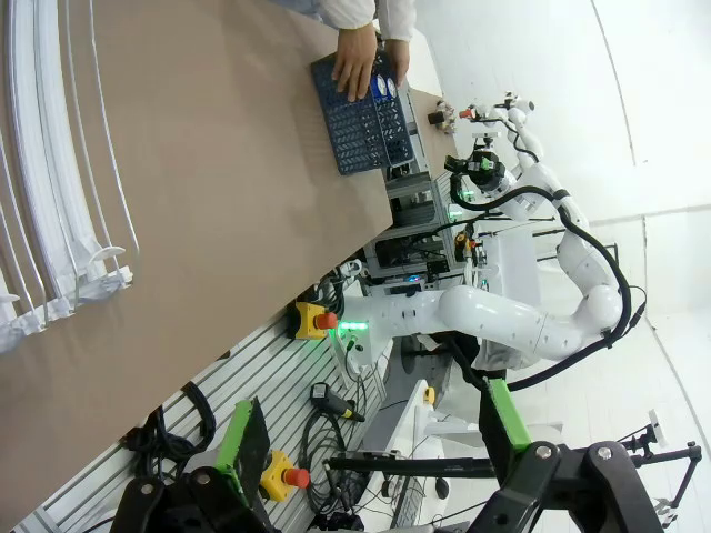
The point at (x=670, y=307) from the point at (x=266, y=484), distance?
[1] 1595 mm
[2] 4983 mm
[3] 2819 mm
[2] 4983 mm
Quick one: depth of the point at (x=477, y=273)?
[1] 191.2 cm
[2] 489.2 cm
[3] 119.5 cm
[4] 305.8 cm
[4] 305.8 cm
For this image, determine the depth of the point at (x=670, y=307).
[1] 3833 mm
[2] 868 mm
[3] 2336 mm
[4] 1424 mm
[1] 3833 mm
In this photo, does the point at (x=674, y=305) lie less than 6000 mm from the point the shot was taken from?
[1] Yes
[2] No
[1] Yes
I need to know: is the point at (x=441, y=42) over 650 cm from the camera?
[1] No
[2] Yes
[1] No
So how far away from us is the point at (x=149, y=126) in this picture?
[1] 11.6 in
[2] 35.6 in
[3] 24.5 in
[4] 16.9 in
[4] 16.9 in
